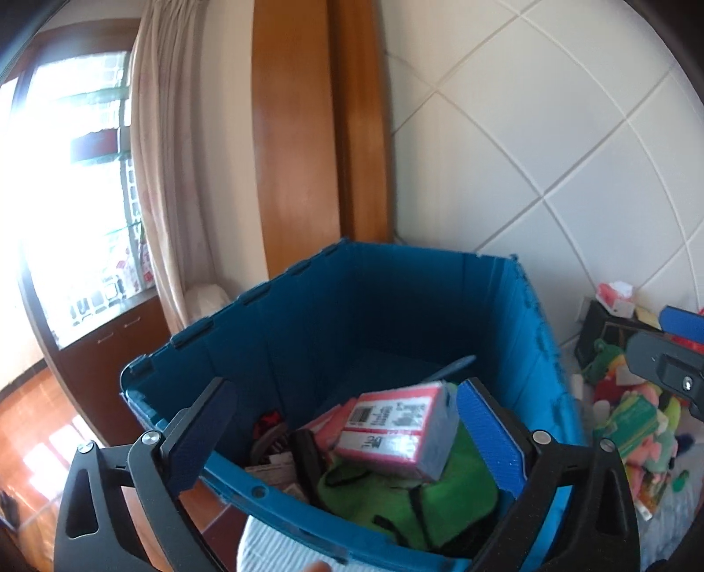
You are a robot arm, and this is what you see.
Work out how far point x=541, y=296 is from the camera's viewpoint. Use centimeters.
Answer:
65.1 cm
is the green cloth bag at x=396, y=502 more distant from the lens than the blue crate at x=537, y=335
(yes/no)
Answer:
no
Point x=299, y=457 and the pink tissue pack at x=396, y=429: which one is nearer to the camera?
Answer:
the pink tissue pack at x=396, y=429
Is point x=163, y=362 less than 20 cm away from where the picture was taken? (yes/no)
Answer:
no
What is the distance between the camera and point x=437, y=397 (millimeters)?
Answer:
212 mm
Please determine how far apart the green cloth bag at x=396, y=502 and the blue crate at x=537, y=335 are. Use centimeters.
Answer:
22.5 cm
